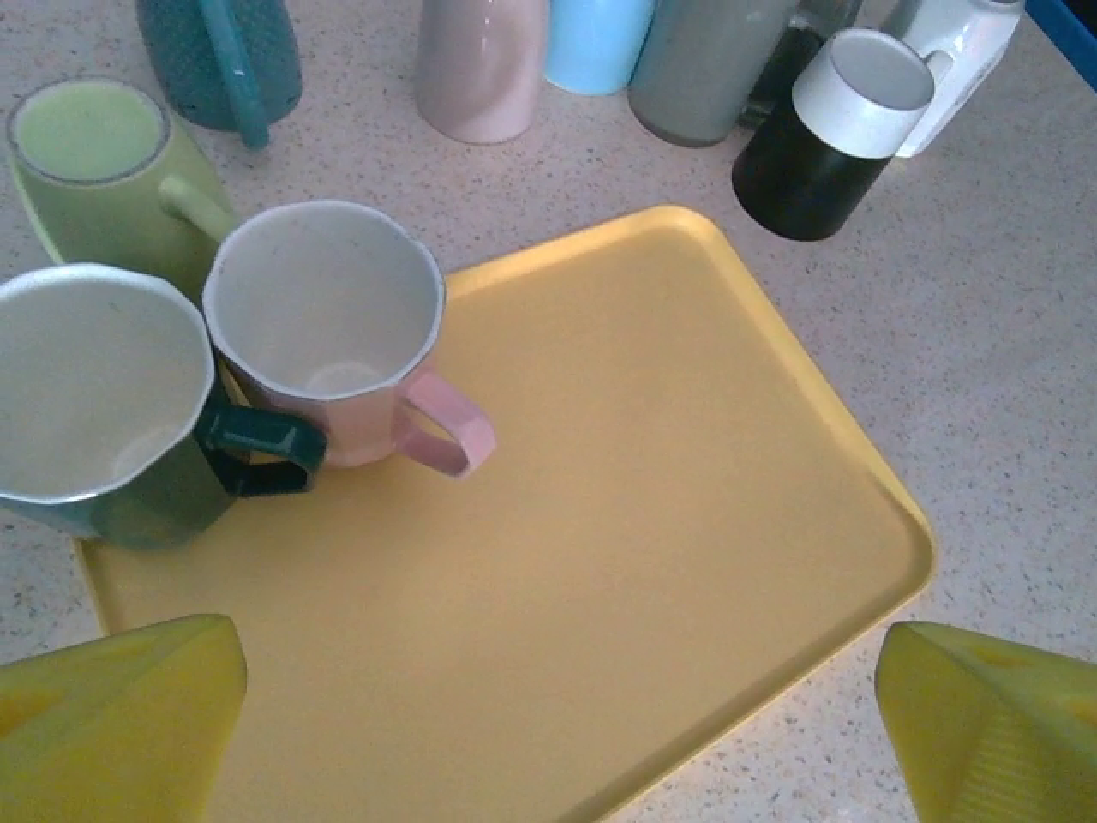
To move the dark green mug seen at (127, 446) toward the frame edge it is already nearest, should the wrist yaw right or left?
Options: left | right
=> right
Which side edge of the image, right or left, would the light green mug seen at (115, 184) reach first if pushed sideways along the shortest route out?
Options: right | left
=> left
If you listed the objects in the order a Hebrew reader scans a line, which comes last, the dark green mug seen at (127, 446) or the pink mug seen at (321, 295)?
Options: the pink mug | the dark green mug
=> the dark green mug
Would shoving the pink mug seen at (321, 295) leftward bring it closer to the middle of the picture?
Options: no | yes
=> no
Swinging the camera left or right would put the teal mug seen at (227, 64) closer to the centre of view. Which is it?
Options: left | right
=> left
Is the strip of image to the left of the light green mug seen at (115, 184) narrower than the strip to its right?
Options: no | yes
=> yes
